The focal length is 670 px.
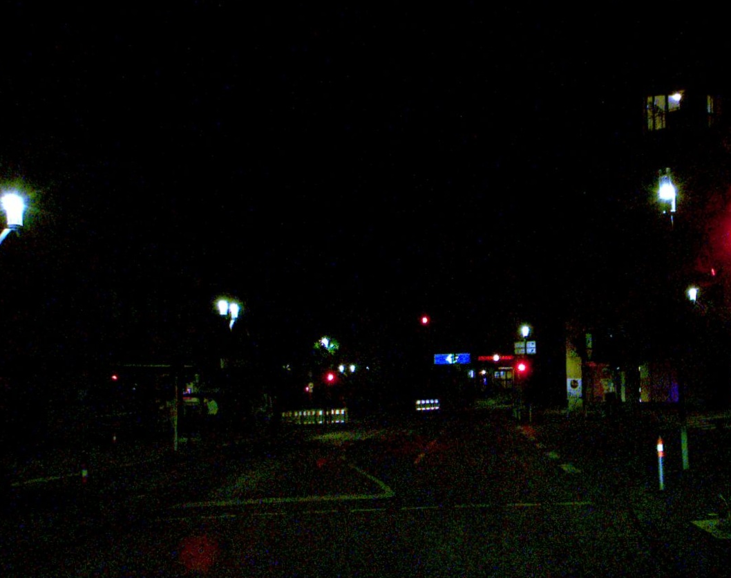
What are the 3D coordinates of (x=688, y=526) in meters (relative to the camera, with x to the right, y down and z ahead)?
(3.44, 2.45, 6.43)

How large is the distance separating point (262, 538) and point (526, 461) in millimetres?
8229

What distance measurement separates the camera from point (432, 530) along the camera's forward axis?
282 inches

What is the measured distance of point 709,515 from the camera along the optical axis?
22.5 feet

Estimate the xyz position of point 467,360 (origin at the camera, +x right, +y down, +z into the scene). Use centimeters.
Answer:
(976, 652, 6146)

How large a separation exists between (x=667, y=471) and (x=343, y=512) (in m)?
5.70

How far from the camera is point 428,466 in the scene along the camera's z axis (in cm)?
1439

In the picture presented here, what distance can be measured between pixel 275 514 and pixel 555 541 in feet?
13.5

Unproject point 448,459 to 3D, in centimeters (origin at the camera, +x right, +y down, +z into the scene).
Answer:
(203, 401, 1553)

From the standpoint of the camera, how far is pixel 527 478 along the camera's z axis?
1126 centimetres

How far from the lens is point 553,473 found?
1162cm

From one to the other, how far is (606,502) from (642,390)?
38.3 m

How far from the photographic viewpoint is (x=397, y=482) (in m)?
11.6

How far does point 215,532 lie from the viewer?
8097 mm

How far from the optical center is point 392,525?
24.9ft

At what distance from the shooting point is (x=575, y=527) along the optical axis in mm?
6980
